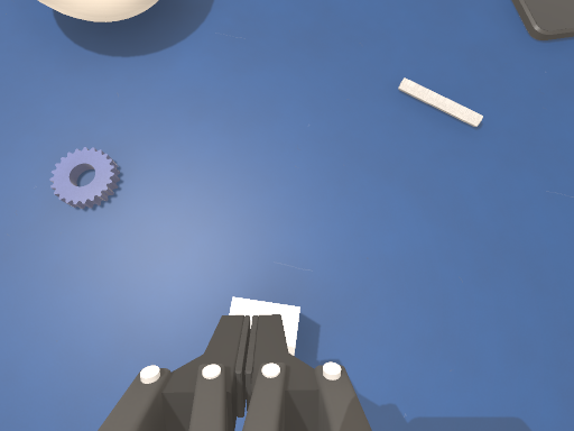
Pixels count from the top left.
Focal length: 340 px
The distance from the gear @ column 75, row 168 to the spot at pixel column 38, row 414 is 13 cm.
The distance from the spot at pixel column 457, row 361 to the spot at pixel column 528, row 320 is 5 cm.
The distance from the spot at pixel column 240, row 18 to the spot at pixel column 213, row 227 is 16 cm.
